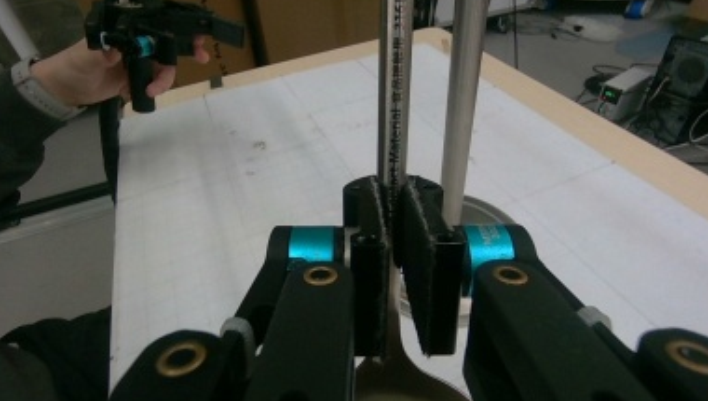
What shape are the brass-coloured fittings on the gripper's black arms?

The brass-coloured fittings are round rings.

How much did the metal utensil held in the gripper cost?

The photo can't show what the metal utensil cost.

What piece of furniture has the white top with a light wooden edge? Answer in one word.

Table

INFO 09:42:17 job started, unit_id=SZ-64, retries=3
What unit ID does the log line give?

The log line gives the unit ID as SZ-64.

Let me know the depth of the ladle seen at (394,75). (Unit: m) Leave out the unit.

0.092

